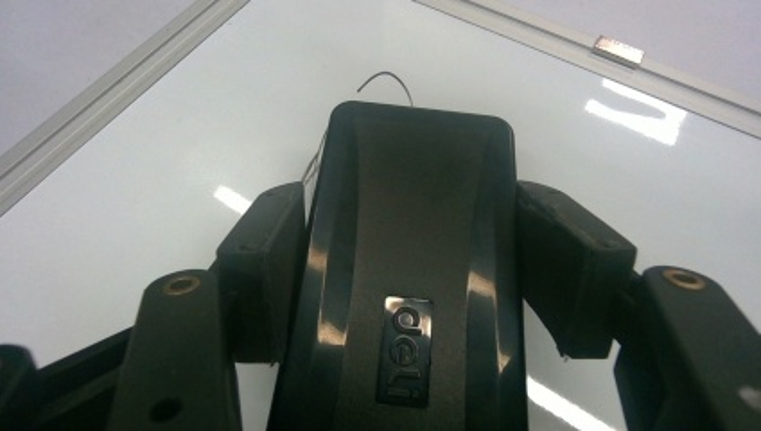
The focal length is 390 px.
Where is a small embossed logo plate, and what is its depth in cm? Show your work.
Position in the image: (408, 311)
Edges: (401, 404), (407, 298)
Span in the image = √((407 - 401)² + (404 - 298)²) = 106 px
Physical span ≈ 1.9 cm
Depth = focal length × physical span / span in the image = 390 × 1.9 / 106 = 7.0 cm
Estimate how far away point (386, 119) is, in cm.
9.4
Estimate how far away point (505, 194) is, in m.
0.09
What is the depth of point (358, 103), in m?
0.10
